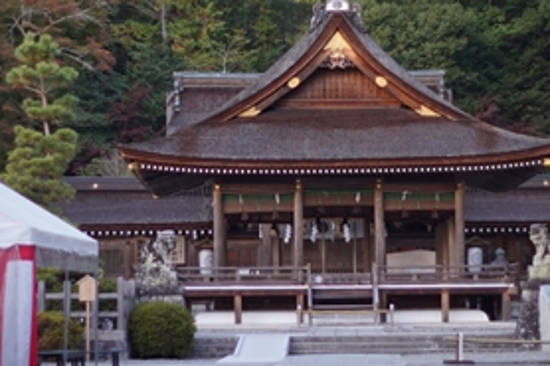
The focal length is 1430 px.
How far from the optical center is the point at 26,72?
1275 inches

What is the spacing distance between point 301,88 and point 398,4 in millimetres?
13785

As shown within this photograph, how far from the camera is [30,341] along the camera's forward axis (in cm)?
1666

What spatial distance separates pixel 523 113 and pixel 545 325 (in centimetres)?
2482

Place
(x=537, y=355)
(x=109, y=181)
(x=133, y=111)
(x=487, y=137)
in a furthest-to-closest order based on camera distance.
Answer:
(x=133, y=111)
(x=109, y=181)
(x=487, y=137)
(x=537, y=355)

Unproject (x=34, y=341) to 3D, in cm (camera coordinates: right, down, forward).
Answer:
(-282, 186, 1682)

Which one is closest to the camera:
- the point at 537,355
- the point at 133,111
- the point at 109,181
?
the point at 537,355

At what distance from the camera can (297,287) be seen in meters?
32.5

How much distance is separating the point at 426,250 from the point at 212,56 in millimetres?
15275

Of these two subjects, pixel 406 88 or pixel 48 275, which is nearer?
pixel 48 275

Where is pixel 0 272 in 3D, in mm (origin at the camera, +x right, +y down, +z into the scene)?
(-3052, 990, 15918)

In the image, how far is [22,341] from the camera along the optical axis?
646 inches

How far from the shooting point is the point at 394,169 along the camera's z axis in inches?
1327

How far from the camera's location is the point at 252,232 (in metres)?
38.8

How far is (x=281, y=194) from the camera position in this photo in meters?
35.4

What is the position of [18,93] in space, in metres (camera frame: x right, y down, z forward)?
(-8.19, -2.85, 45.49)

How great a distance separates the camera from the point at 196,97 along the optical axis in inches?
1688

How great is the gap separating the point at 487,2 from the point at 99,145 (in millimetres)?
14587

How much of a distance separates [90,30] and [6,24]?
3853 millimetres

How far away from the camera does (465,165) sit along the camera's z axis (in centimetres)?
3339

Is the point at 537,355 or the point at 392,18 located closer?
the point at 537,355

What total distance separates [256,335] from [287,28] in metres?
26.8
